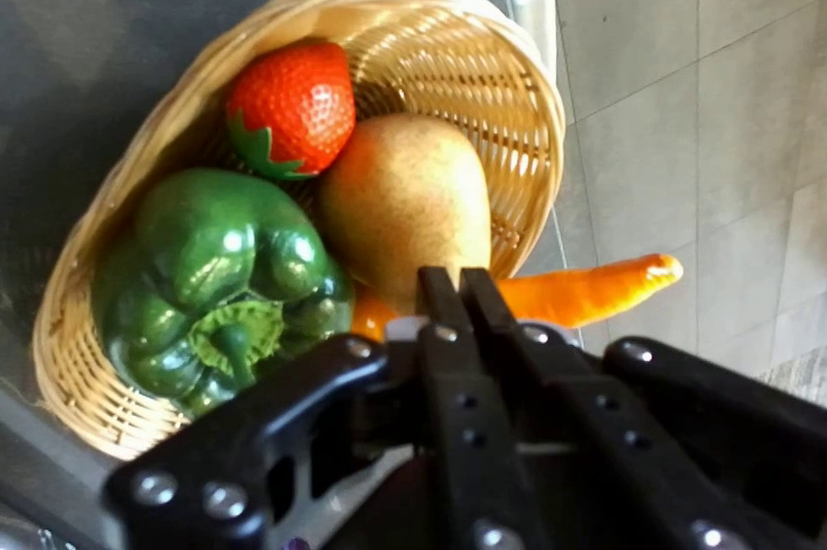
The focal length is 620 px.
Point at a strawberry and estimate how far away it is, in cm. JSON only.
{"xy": [303, 103], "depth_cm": 19.0}
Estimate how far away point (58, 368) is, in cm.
21.7
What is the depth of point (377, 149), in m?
0.198
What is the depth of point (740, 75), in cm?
149.0
